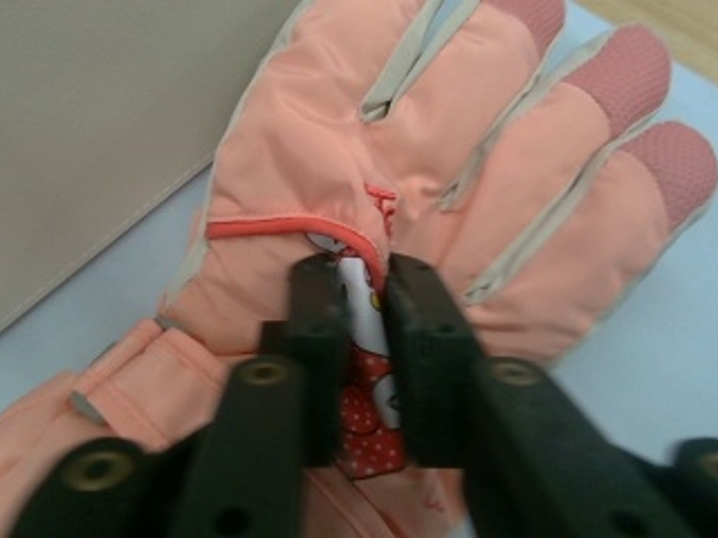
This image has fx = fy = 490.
Could you work out the distance between the glove at (470,169) and the spot at (236,193)? A rough figure will do.
Answer:
That's roughly 0.05 m.
Could you work out the distance between the spot at (387,429) and the spot at (234,234)? A rough figure will do.
Answer:
That's roughly 0.05 m.
Could you work out the distance between the spot at (16,115) and the spot at (467,202)? A rough figure will do.
Answer:
That's roughly 0.10 m.
